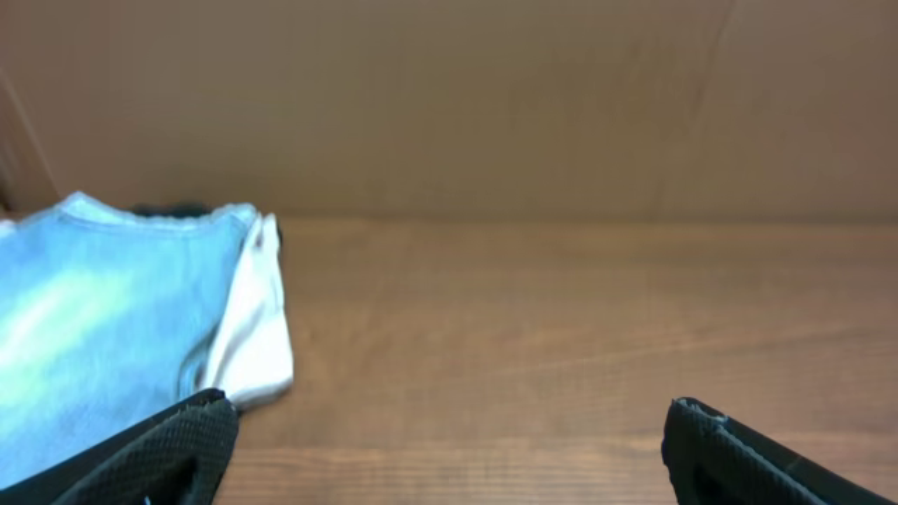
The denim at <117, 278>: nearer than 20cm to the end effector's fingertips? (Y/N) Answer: N
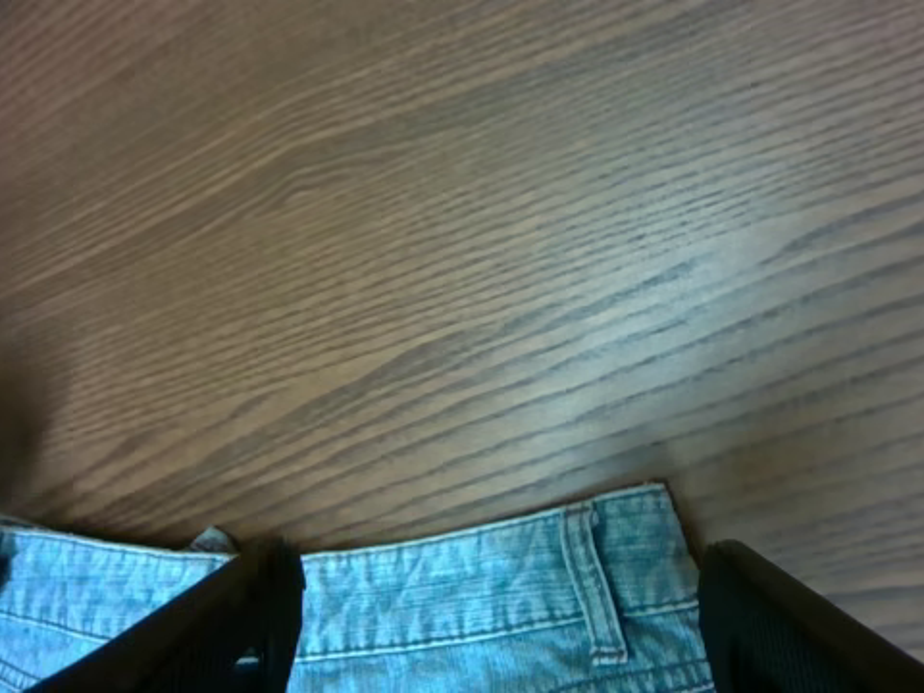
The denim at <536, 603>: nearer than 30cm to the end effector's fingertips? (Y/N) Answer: Y
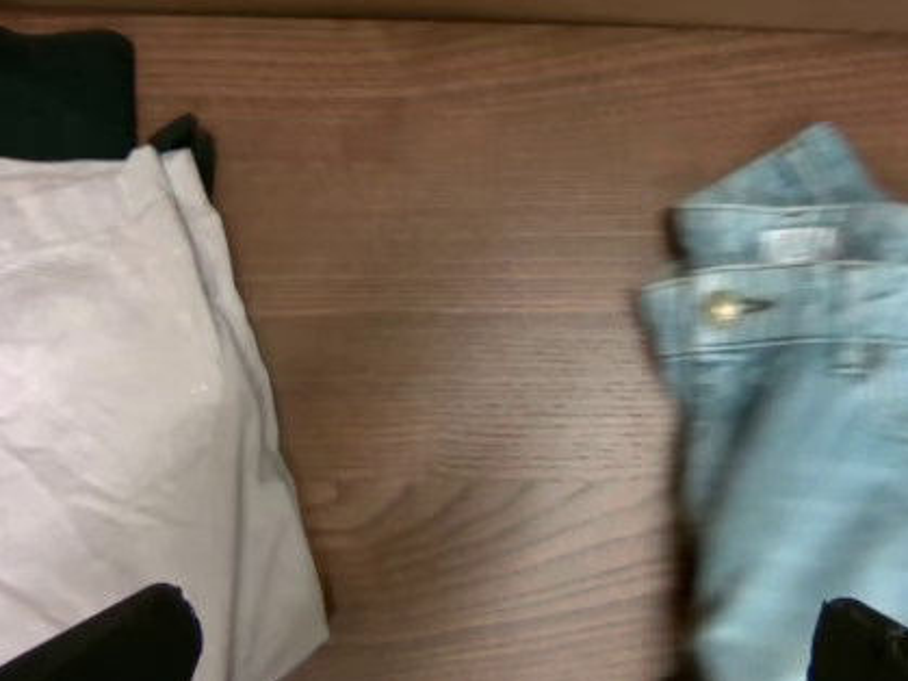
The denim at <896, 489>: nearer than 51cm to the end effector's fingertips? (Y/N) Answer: Y
